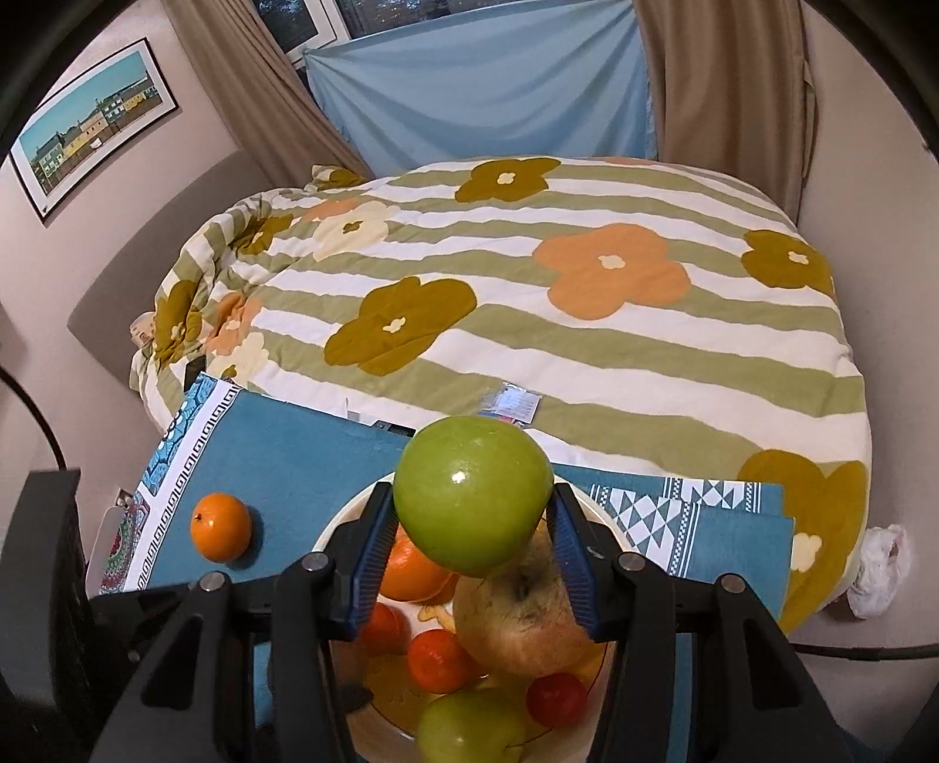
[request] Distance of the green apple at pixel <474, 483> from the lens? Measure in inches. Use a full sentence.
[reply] From where the picture was taken, the green apple at pixel <474, 483> is about 3.6 in away.
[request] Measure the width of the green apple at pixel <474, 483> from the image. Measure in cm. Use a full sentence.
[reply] To grasp the green apple at pixel <474, 483>, the gripper must open about 4.4 cm.
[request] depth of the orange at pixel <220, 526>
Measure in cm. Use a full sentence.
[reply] The orange at pixel <220, 526> has a depth from the camera of 21.5 cm.
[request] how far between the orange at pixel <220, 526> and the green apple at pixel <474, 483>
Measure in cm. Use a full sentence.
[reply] Measured in 3D, the distance from the orange at pixel <220, 526> to the green apple at pixel <474, 483> is 24.1 cm.
